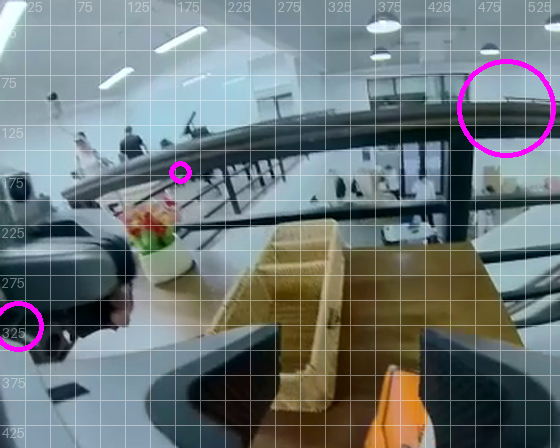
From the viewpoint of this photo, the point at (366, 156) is 7774 millimeters away.
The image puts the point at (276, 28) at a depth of 3035 millimeters.
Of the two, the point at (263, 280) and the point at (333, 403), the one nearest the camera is the point at (333, 403).
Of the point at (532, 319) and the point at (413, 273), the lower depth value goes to the point at (413, 273).
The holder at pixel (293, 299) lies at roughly 397 millimeters from the camera.
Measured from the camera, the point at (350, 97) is 6816 millimeters away.
